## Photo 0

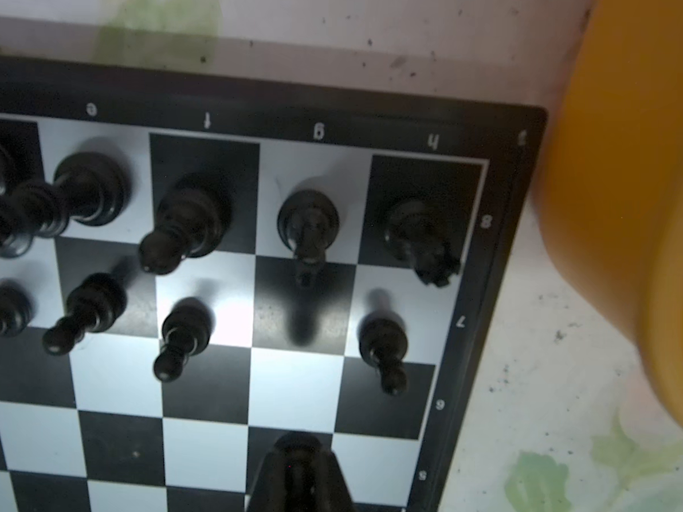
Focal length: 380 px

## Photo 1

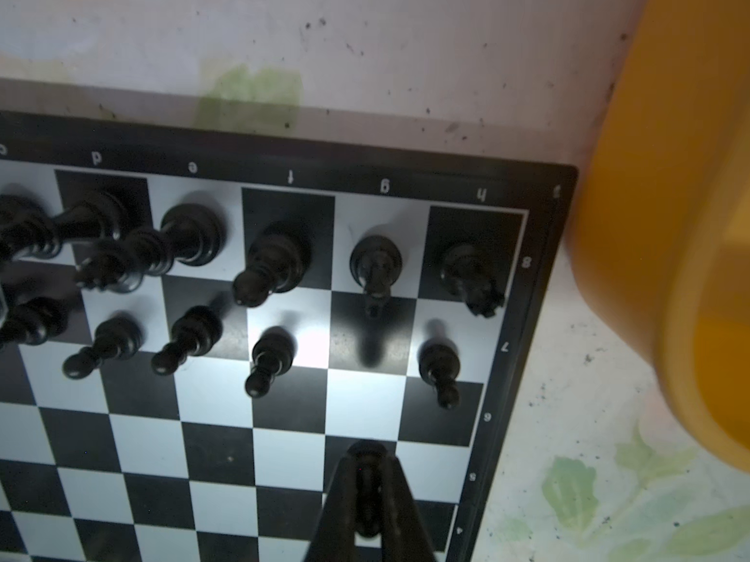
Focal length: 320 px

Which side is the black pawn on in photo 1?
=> left
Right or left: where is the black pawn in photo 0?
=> left
